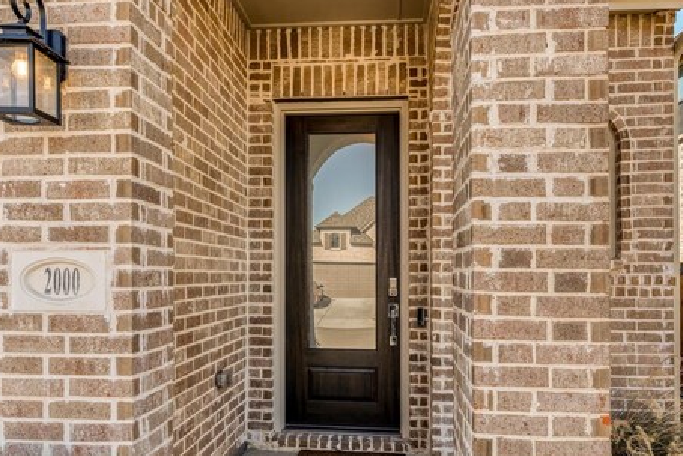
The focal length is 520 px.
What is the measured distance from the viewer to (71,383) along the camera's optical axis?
5.93 feet

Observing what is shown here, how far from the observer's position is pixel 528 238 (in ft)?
5.86

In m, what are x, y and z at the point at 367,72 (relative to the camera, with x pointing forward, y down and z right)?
(3.95, -1.15, 0.20)

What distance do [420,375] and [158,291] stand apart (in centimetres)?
233

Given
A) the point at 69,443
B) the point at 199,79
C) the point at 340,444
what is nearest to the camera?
the point at 69,443

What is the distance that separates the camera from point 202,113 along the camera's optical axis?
3146 mm

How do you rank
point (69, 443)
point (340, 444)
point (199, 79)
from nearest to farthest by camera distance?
point (69, 443)
point (199, 79)
point (340, 444)

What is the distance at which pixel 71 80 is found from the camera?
1.89m

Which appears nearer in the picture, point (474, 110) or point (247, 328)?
point (474, 110)

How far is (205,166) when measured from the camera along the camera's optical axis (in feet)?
10.4

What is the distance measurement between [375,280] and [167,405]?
2.20 m

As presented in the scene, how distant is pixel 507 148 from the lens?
1819 millimetres

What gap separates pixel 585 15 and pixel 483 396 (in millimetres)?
1356

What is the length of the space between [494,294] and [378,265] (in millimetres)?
2246

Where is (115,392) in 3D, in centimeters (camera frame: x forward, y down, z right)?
(179, 58, -80)

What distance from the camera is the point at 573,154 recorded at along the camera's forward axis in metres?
1.81

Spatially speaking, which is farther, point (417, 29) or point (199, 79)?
point (417, 29)

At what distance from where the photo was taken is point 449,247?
356 centimetres

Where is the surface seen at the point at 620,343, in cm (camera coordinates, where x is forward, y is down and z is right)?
(389, 88, 212)

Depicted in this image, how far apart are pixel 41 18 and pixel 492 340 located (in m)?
1.90

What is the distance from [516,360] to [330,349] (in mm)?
2414

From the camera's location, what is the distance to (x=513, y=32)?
1.85 m

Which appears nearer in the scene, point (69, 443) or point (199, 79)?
point (69, 443)
